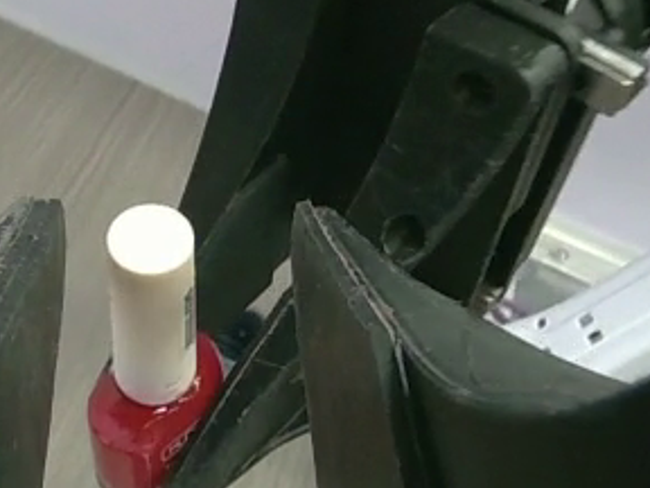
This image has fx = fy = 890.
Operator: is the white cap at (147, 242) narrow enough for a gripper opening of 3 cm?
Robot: yes
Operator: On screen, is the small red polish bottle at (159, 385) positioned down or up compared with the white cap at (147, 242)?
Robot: down
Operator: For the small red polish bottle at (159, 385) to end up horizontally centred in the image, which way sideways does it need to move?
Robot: right
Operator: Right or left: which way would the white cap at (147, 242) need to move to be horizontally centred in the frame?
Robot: right
